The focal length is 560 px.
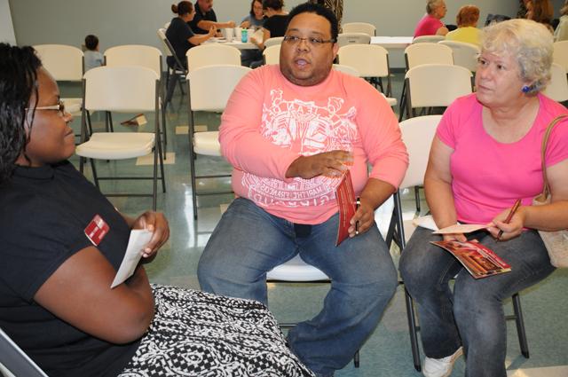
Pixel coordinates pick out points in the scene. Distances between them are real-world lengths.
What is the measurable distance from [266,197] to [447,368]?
3.32ft

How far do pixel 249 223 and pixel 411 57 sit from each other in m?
3.78

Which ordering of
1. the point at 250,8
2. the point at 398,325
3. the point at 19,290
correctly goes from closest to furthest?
1. the point at 19,290
2. the point at 398,325
3. the point at 250,8

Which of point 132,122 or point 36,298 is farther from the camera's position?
point 132,122

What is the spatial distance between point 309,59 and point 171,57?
574 cm

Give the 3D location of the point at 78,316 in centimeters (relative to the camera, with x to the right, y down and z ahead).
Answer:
(-44, 27, 120)

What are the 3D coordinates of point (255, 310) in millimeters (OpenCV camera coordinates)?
(-86, 361, 1661)

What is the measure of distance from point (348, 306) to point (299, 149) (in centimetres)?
64

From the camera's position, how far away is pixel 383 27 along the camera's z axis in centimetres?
1037

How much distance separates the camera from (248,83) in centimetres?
234

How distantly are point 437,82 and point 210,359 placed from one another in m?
3.28

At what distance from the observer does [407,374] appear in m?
2.34

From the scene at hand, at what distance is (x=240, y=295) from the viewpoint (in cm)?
203

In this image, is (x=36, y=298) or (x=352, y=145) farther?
(x=352, y=145)

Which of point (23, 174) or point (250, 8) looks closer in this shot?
point (23, 174)

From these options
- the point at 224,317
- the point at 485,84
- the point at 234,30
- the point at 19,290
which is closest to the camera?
the point at 19,290

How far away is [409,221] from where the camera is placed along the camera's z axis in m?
2.57

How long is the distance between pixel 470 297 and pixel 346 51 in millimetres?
3896

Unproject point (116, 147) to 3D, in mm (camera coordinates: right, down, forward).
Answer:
(-1136, -277, 3799)

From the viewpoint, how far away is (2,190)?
1212 mm

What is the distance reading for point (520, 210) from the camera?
6.48 feet

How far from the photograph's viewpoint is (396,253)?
339 cm

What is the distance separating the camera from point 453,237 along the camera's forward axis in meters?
2.09
